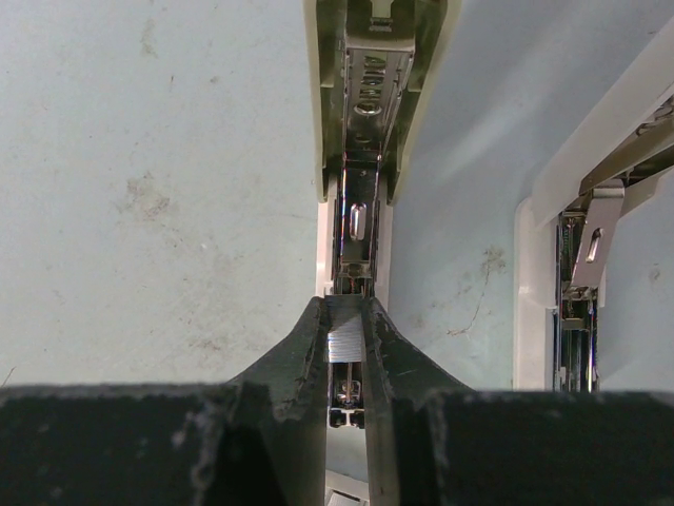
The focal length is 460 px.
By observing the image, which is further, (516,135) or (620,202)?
(516,135)

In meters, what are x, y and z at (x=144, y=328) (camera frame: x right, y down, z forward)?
(-0.082, 0.032, 0.195)

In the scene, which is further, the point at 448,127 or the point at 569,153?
the point at 448,127

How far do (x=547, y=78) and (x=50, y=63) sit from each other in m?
0.20

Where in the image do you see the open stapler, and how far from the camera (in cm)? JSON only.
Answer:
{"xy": [364, 127], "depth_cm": 11.9}

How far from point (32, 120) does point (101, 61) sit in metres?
0.04

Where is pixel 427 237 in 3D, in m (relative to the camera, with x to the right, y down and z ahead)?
(0.038, -0.006, 0.190)

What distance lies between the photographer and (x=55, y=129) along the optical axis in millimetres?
188

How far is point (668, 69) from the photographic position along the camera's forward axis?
0.10 meters

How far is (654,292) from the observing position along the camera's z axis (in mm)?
191

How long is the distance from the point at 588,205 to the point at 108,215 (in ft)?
0.60

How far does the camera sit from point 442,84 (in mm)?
185

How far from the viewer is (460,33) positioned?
0.18 metres

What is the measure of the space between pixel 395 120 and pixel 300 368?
65 mm

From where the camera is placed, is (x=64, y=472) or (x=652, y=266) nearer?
(x=64, y=472)

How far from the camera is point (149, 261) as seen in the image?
7.58 inches

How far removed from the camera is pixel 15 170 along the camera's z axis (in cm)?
19.0

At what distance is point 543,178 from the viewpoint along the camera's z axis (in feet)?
0.53
